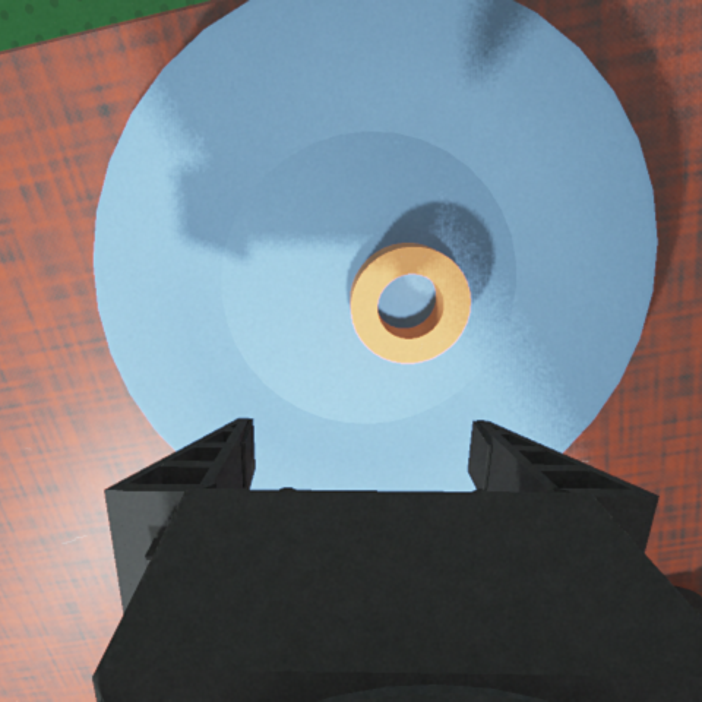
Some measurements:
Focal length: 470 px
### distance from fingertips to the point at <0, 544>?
11.6 inches

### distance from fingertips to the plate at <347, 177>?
5.6 inches

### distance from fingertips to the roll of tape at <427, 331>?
4.4 inches

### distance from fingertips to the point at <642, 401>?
8.3 inches

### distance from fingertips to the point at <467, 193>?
5.9 inches

